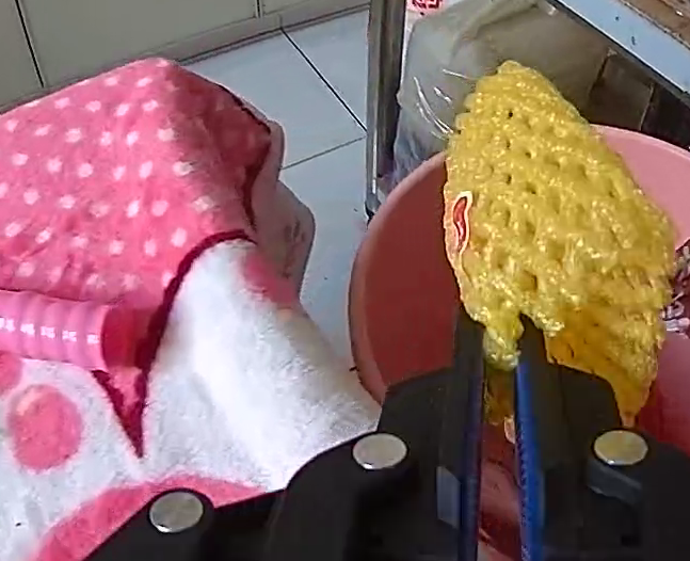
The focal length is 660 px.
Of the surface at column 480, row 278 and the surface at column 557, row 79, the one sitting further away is the surface at column 557, row 79.
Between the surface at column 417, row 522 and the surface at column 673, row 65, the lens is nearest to the surface at column 417, row 522.
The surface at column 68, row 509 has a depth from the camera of 8 in.
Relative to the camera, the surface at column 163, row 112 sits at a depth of 11 in.
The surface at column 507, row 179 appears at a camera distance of 4 in.
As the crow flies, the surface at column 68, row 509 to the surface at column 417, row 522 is 6 in.
